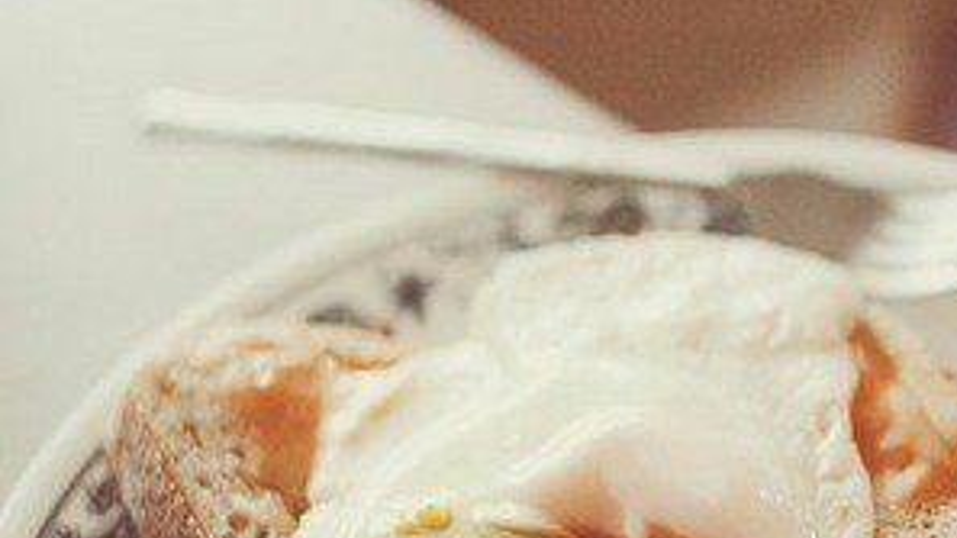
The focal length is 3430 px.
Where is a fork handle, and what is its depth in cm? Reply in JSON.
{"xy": [426, 136], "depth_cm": 63.9}
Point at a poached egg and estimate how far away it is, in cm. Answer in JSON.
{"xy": [549, 510], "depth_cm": 52.4}
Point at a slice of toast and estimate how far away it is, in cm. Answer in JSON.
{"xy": [256, 484], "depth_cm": 55.9}
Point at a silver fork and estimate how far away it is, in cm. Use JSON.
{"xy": [762, 194], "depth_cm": 60.7}
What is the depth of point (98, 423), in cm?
57.3
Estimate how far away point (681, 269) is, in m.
0.575
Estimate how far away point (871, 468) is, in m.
0.546
